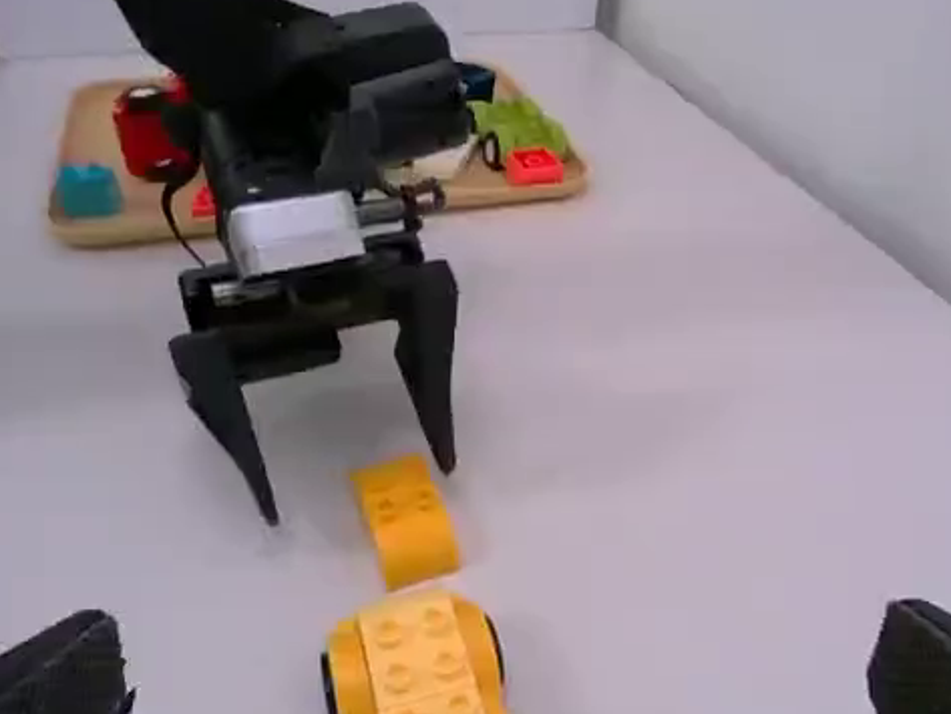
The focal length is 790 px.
Is the fingertip distance to the block located at x=403, y=511 shorter than 40 centimeters? Yes or no? Yes.
is the yellow car left of the jaws
Yes or no? Yes.
Tell me the along-axis distance from the gripper's tips to the yellow car. Reply in plain English. About 11.2 centimeters along the axis.
I'd like to know the vertical offset, gripper frame, from my fingers' line to the yellow car. Reply in plain English. I'd say 12.4 centimeters down.
